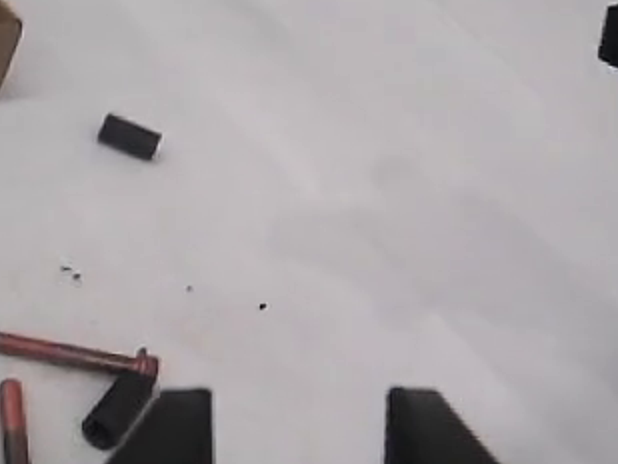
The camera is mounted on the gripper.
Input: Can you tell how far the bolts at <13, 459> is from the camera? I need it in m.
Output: 0.386 meters
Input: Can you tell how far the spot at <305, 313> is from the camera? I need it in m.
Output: 0.542 meters
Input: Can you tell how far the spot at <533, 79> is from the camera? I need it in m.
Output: 0.923 meters
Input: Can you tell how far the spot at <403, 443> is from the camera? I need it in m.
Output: 0.103 meters
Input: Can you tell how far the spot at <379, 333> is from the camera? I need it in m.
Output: 0.561 meters
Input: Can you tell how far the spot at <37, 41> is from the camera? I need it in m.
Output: 0.615 meters
